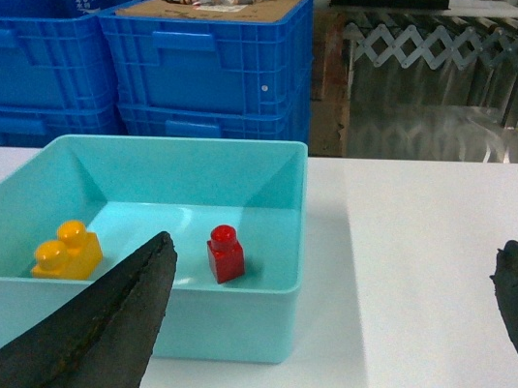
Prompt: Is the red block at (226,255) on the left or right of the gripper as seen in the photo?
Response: Left.

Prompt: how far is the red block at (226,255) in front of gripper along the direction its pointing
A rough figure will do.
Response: 22 centimetres.

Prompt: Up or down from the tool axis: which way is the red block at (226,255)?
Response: Down.

